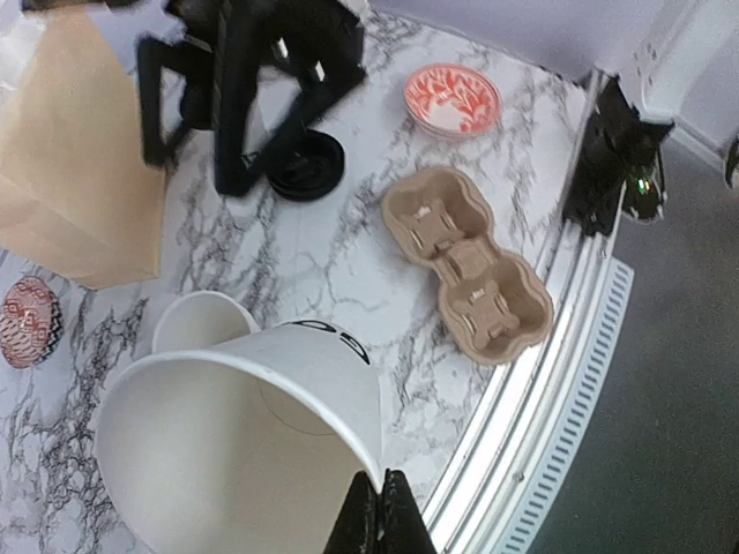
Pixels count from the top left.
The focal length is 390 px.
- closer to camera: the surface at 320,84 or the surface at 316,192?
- The surface at 320,84.
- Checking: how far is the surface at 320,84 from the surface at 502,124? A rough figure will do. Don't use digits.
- Three hundred ninety-seven millimetres.
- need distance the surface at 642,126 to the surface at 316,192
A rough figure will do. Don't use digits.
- Three hundred fifty millimetres.
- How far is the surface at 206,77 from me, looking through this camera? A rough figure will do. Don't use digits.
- One hundred ninety-six millimetres.
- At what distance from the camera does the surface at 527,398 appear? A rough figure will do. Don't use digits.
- Three hundred seventy-five millimetres.
